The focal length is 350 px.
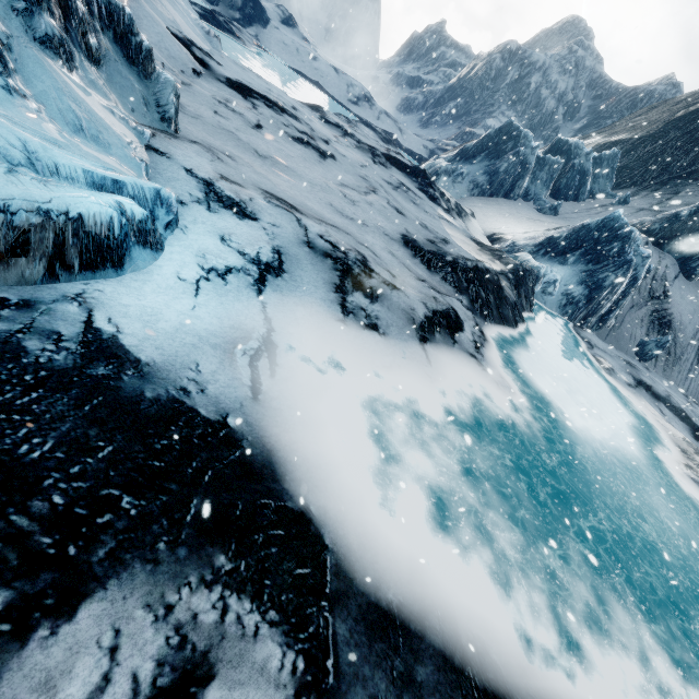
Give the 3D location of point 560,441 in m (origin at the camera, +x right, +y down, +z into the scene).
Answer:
(5.10, 2.23, 8.43)

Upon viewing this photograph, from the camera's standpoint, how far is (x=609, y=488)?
26.9 feet

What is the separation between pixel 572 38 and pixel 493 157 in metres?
77.8

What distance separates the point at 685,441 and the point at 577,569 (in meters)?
13.1

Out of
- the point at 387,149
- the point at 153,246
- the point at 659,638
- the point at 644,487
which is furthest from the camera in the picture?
the point at 387,149

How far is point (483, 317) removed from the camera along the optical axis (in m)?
11.0

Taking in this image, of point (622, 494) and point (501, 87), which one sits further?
point (501, 87)

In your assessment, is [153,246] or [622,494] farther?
[622,494]

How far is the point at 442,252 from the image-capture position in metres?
11.9

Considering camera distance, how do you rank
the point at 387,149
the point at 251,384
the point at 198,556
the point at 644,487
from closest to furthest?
the point at 198,556
the point at 251,384
the point at 644,487
the point at 387,149

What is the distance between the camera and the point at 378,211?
12.4 metres

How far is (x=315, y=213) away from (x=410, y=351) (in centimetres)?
452

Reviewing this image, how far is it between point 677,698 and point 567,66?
91238 mm

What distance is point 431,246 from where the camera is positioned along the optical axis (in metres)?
12.1

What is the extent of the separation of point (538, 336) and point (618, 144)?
36069mm

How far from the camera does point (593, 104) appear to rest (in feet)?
223

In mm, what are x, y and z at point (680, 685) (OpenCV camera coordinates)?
(4568, 4628, 4816)

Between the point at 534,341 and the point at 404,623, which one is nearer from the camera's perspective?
the point at 404,623

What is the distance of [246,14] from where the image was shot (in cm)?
3922

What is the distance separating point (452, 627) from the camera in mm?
3436

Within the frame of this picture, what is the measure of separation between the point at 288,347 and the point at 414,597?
331cm

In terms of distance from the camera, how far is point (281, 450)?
371cm

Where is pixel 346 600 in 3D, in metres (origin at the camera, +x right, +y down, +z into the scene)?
(-0.02, 2.09, 2.92)
